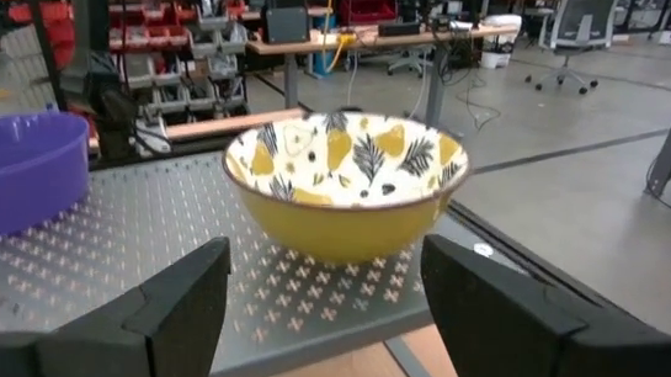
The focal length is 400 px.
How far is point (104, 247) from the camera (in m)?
0.232
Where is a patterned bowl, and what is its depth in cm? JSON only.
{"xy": [346, 179], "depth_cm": 25.2}
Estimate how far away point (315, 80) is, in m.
4.478
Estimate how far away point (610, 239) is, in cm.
181.5
